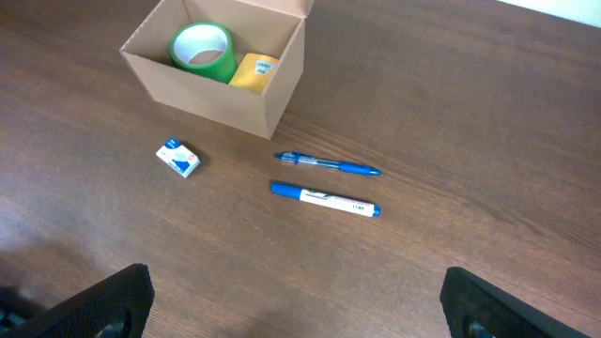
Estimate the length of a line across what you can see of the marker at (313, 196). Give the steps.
Physical size: about 14.0 cm
Edges: (271, 187), (380, 212)
Size in pixels = sqrt((380 - 271)^2 + (212 - 187)^2) = 112 px
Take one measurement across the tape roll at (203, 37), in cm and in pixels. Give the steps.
Physical size: about 9.3 cm
Edges: (173, 38), (234, 57)
Size in pixels = sqrt((234 - 173)^2 + (57 - 38)^2) = 64 px
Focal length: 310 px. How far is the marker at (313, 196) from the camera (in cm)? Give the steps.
Distance = focal length * physical size / size in pixels = 310 * 14.0 / 112 = 38.8 cm
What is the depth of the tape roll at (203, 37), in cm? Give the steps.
Distance = focal length * physical size / size in pixels = 310 * 9.3 / 64 = 45.0 cm
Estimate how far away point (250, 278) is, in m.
0.36
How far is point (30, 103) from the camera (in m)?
0.46
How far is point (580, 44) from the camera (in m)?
0.51
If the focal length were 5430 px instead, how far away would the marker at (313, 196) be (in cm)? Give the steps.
Distance = focal length * physical size / size in pixels = 5430 * 14.0 / 112 = 678.8 cm
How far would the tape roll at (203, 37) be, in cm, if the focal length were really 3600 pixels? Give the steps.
Distance = focal length * physical size / size in pixels = 3600 * 9.3 / 64 = 523.1 cm
